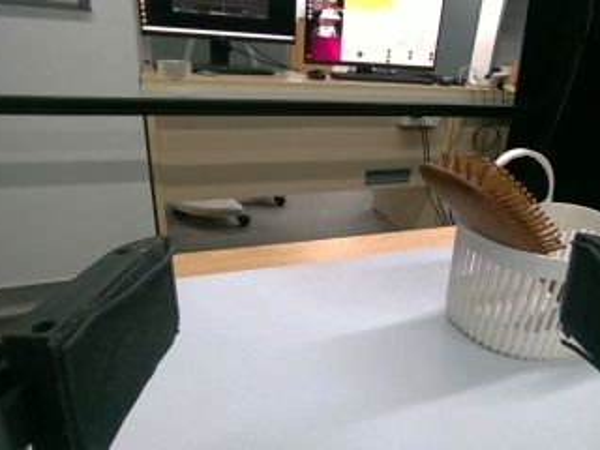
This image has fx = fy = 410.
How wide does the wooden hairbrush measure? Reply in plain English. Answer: 4.5 centimetres or so.
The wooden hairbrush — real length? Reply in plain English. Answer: I'd guess 10.2 centimetres.
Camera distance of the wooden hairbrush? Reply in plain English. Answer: About 27.3 centimetres from the camera.
